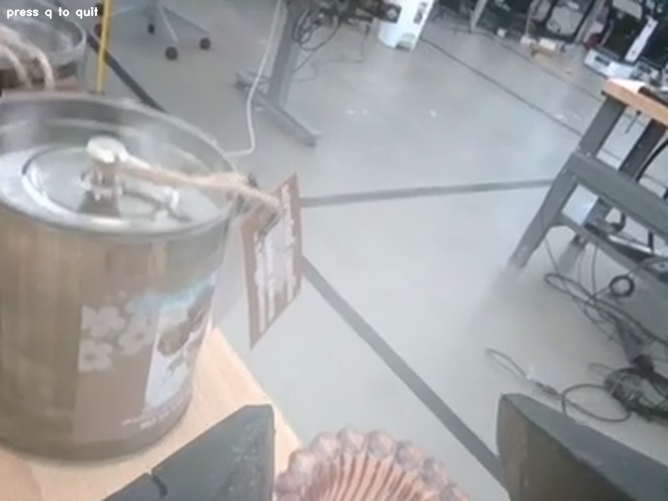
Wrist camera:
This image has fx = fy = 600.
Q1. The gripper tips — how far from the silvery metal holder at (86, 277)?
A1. 8.4 cm

